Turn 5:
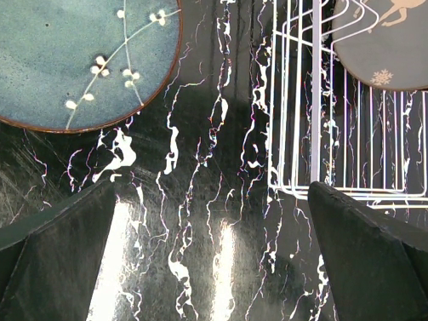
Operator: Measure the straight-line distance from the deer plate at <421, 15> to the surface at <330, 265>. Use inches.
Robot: About 14.9 in apart.
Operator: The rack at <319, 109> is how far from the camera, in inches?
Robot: I'd estimate 12.4 in.
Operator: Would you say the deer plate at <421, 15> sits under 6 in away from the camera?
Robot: No.
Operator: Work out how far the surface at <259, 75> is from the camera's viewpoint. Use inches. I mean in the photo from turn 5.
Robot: Approximately 16.7 in.
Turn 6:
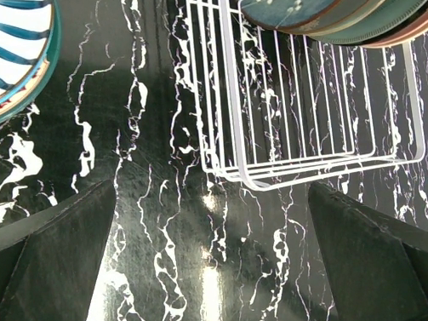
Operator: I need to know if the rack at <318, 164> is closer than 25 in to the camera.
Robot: Yes.
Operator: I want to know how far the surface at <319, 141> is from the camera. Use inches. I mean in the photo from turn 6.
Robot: 19.6 in.
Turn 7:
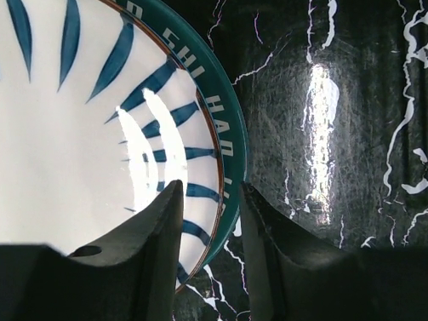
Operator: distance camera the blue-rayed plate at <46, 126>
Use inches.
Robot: 7.1 in from the camera.
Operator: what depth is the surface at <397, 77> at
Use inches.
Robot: I'd say 6.9 in.
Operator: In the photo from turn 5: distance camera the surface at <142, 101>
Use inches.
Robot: It's 11.7 in away.
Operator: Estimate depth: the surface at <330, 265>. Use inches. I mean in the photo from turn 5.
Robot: Depth: 4.9 in.
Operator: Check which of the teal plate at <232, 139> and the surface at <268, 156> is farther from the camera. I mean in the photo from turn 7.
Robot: The surface at <268, 156>, I'd say.
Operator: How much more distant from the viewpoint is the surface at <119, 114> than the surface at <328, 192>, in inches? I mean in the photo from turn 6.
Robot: 8.3 in, approximately.
